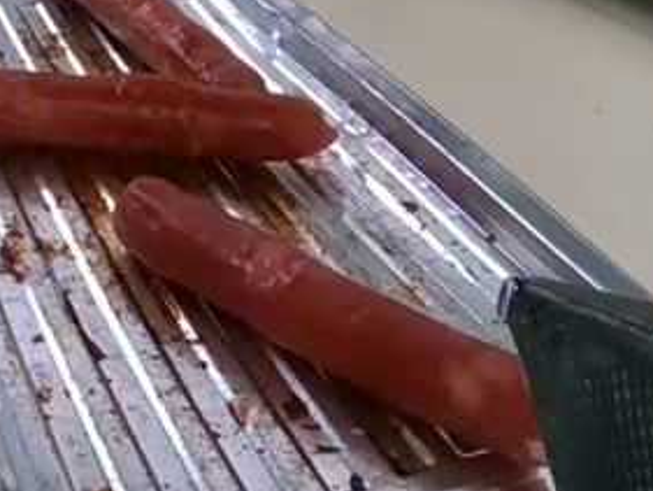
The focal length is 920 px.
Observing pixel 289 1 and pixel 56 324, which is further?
pixel 289 1

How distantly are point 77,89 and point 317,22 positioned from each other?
0.324 feet

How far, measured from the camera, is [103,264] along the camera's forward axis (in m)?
0.18

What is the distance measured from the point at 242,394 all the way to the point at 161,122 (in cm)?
7.3

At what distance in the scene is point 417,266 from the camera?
0.20m

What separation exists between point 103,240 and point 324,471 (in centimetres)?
6.8

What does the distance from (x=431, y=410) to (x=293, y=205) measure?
7.1cm

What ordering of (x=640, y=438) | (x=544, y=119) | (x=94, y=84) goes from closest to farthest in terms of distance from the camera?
(x=640, y=438)
(x=94, y=84)
(x=544, y=119)

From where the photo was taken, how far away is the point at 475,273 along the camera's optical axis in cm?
20.5

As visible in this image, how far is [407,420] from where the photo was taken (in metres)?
0.17

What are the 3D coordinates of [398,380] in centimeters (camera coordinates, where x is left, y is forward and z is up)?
(-1.2, 15.8, -2.3)

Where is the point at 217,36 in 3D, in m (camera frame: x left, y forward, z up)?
(0.030, 0.246, 0.057)

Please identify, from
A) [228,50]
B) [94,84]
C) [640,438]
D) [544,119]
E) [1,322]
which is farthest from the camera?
[544,119]

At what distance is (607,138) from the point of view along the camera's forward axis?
276mm

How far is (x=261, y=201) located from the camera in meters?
0.21

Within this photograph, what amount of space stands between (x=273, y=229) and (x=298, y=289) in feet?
0.14

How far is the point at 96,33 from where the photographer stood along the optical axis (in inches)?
10.14

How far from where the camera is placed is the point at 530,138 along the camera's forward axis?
266 millimetres

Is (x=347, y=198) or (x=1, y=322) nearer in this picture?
(x=1, y=322)

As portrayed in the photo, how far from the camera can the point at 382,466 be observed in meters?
0.16

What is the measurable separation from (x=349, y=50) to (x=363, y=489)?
14.9cm

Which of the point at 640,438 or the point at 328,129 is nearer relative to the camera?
the point at 640,438

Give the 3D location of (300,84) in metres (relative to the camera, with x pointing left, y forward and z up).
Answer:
(0.008, 0.256, 0.044)
